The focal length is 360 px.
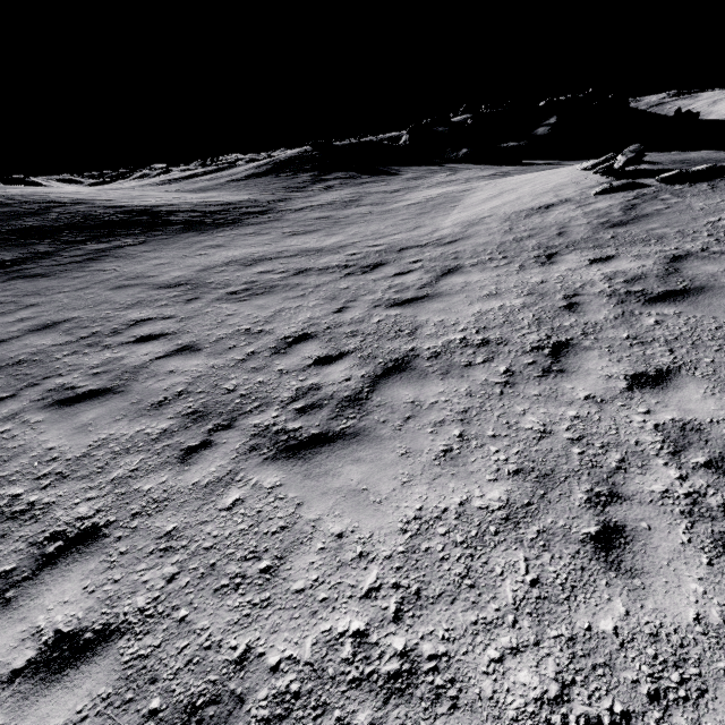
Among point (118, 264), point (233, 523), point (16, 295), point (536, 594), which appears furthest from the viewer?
point (118, 264)

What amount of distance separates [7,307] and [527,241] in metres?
13.5

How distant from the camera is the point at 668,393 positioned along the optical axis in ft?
12.6

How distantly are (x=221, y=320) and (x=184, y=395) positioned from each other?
277 centimetres

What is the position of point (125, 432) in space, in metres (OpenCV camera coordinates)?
(-3.11, 0.91, 4.75)

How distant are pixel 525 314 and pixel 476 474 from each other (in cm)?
342

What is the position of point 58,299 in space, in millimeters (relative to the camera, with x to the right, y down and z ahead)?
(-8201, -1695, 9773)

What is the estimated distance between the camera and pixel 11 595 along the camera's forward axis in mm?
2975

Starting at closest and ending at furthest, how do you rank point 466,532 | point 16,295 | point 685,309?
1. point 466,532
2. point 685,309
3. point 16,295

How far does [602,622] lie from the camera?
2232 millimetres

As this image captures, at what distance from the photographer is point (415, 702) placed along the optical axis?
2037mm

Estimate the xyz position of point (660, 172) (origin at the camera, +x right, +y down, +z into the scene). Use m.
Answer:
(9.15, -5.82, 11.12)

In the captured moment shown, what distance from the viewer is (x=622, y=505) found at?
2.88m

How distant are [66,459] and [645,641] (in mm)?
5757

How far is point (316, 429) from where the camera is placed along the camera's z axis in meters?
4.30

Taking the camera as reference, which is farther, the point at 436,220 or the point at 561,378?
the point at 436,220

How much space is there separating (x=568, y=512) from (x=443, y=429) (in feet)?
4.56

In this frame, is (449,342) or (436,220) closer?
(449,342)

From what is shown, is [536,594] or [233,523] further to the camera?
[233,523]

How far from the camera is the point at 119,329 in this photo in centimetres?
780

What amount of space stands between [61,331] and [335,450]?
7643mm

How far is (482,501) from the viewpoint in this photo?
3.11 meters

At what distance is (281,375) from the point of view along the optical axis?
552 centimetres
